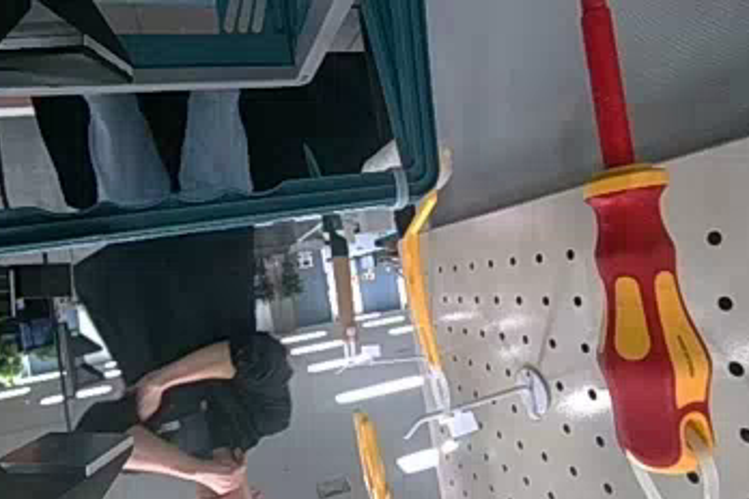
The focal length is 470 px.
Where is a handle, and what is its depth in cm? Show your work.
Pixel: (655, 360)
Endpoints: (610, 170), (681, 471)
Apparent span = √((681 − 610)² + (471 − 170)²) = 309 px
Actual span ≈ 9.7 cm
Depth = focal length × actual span ÷ apparent span = 470 × 9.7 ÷ 309 = 14.8 cm
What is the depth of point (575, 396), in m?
0.30
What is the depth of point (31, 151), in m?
2.71
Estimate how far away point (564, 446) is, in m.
0.32
